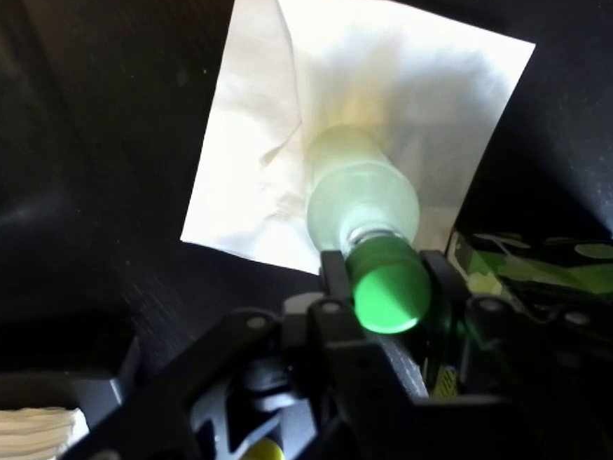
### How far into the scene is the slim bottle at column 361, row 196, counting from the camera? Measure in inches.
Roughly 8.1 inches.

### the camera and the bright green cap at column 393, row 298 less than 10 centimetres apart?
No.

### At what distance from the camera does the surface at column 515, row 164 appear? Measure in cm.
Roughly 31.5 centimetres.

